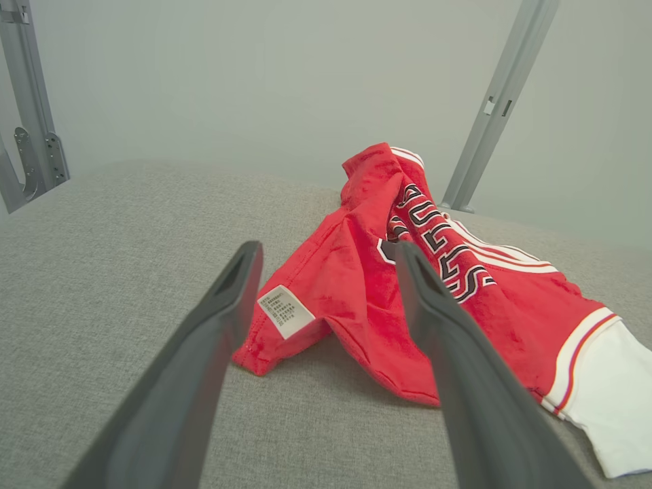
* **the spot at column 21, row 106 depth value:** 0.687m
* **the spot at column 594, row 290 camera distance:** 0.375m
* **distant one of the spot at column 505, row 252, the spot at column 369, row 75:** the spot at column 369, row 75
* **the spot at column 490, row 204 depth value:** 0.847m
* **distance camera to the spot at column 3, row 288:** 0.241m
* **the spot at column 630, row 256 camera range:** 0.492m
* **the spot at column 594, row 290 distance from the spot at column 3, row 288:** 0.568m
